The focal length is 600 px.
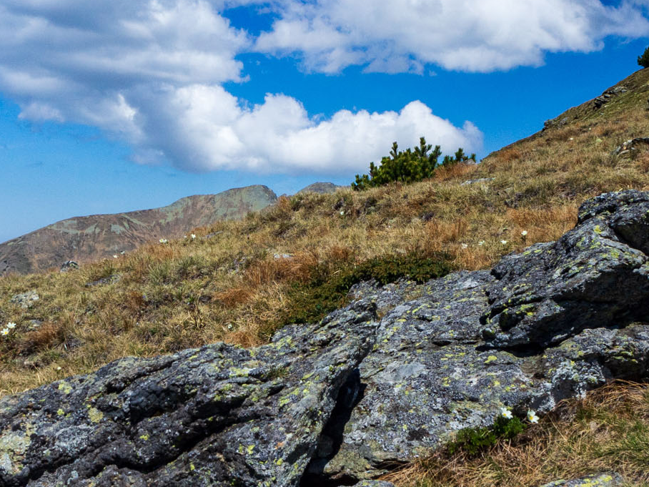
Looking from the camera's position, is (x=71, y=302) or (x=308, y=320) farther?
(x=71, y=302)

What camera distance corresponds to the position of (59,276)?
19.5 m

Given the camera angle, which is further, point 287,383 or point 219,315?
point 219,315

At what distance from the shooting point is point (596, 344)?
768 centimetres

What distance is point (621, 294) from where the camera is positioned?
7881mm

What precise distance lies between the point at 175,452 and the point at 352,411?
221 centimetres

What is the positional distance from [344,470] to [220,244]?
12776mm

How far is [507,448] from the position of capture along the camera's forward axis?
6955 millimetres

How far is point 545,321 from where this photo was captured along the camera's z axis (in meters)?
7.96

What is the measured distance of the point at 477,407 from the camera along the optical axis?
24.5ft

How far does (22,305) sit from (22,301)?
371mm

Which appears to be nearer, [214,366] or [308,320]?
[214,366]

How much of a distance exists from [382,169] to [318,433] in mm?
19162

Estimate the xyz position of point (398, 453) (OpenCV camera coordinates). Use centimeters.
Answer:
(91, 247, 726)

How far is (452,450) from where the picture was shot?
280 inches

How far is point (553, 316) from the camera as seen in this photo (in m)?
7.92

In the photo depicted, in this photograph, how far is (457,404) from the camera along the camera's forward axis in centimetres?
756

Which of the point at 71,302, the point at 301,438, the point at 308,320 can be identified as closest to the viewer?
the point at 301,438

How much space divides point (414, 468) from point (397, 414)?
795mm

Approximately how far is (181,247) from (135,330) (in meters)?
6.64

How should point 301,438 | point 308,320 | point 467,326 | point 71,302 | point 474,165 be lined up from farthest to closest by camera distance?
point 474,165 → point 71,302 → point 308,320 → point 467,326 → point 301,438

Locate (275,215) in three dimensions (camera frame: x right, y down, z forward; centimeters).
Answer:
(-168, -105, 2222)

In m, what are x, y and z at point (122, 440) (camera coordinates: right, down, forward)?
(-2.20, 2.17, 7.16)
